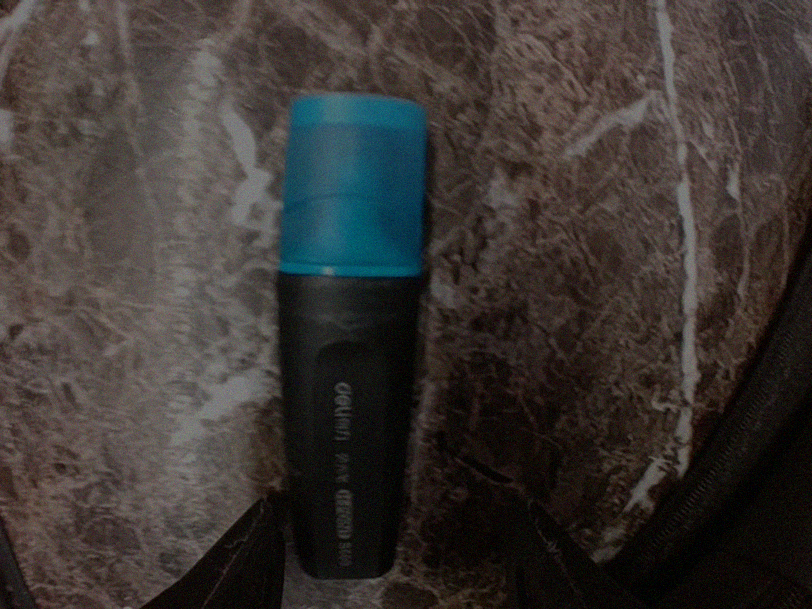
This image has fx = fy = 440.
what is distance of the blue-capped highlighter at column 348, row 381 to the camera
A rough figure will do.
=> 8 centimetres.
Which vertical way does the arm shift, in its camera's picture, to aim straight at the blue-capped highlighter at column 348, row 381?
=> Up.
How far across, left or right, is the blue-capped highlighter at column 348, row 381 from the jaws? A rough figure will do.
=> 1 centimetre to the left.
